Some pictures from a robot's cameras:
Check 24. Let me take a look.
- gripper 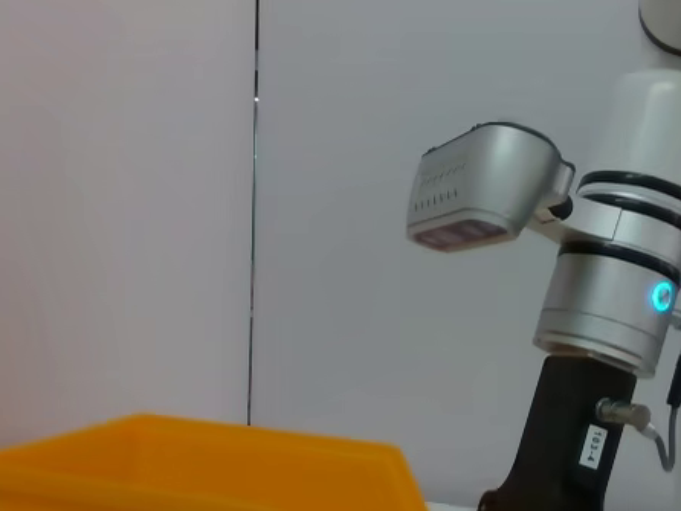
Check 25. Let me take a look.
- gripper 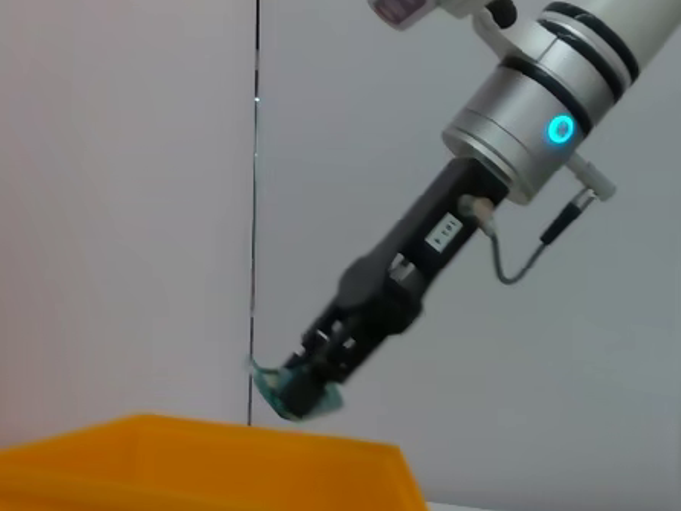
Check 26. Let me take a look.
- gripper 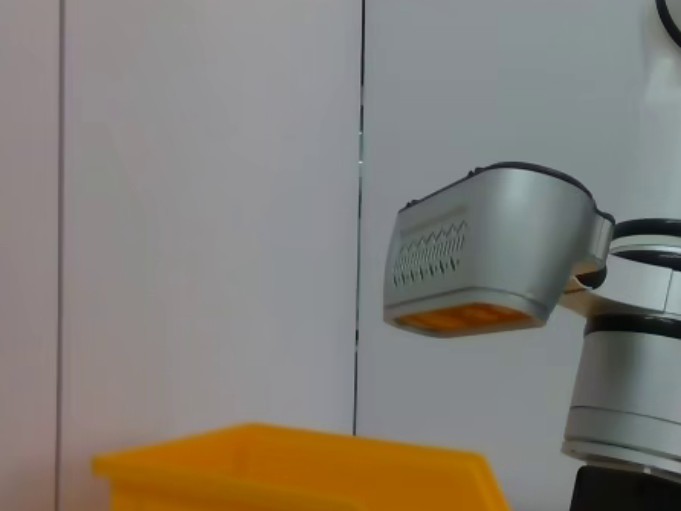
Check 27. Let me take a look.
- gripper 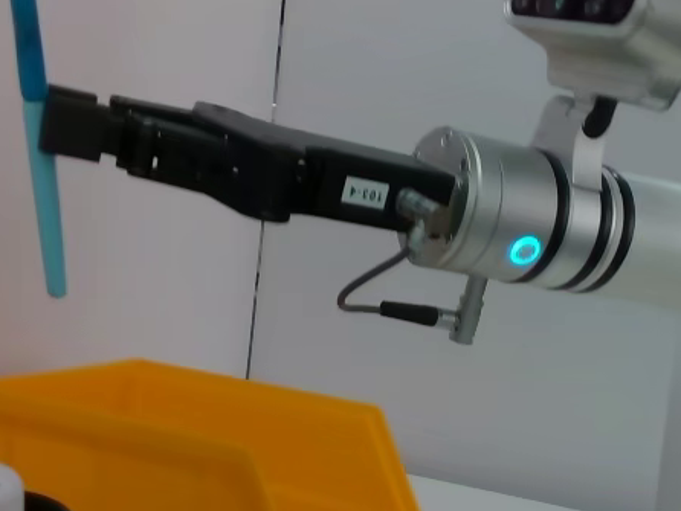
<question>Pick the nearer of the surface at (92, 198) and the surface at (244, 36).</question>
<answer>The surface at (92, 198)</answer>
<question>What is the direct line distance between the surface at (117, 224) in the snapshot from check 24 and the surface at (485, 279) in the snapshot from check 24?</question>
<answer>331 mm</answer>
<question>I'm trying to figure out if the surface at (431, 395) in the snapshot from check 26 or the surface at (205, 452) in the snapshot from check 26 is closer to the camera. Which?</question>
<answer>The surface at (205, 452) in the snapshot from check 26</answer>
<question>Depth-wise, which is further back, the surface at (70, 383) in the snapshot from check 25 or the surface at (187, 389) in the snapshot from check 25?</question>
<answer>The surface at (187, 389) in the snapshot from check 25</answer>
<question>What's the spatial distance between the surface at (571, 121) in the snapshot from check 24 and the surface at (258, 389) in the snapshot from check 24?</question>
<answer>392 mm</answer>
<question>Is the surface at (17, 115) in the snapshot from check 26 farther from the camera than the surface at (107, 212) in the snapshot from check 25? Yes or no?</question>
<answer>No</answer>
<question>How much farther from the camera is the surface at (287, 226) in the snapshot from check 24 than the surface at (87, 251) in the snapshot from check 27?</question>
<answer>223 mm</answer>
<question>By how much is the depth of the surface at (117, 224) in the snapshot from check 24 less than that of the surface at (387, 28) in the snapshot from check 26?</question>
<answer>252 mm</answer>
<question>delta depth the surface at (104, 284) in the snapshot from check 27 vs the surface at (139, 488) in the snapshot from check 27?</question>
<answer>247 mm</answer>
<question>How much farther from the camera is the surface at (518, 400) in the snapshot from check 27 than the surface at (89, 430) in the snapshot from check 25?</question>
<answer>296 mm</answer>
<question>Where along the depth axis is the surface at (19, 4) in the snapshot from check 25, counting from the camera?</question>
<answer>601 mm</answer>
